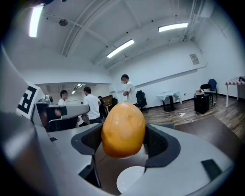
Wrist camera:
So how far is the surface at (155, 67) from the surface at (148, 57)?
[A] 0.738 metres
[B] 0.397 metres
A
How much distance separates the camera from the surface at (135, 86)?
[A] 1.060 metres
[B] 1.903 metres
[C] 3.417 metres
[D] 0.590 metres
C
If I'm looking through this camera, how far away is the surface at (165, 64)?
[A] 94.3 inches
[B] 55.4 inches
A
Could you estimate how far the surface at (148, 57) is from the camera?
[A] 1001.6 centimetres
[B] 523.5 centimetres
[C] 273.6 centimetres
C
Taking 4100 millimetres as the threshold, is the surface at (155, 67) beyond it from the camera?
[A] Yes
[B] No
B
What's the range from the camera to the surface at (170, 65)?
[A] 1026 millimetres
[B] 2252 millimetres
B
